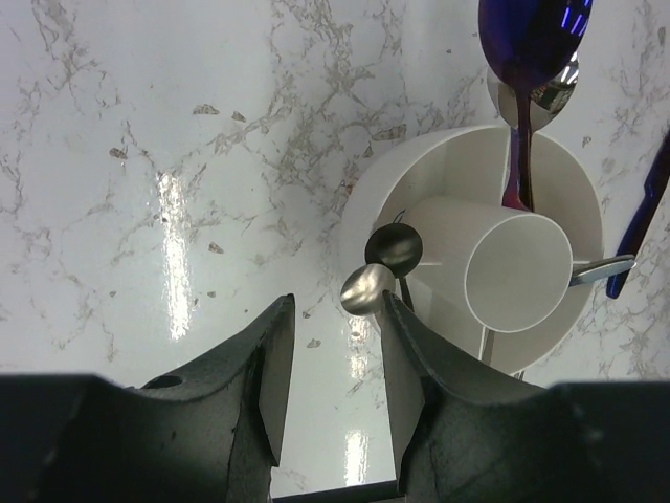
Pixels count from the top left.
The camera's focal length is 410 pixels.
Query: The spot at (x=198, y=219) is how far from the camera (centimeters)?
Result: 28.0
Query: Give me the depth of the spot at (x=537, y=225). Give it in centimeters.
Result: 20.3
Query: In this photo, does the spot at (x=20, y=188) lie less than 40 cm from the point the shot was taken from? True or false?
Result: True.
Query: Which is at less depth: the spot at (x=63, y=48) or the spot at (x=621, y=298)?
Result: spot at (x=63, y=48)
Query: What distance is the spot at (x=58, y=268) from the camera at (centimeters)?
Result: 26.7
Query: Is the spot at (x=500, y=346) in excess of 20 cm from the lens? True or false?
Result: True.
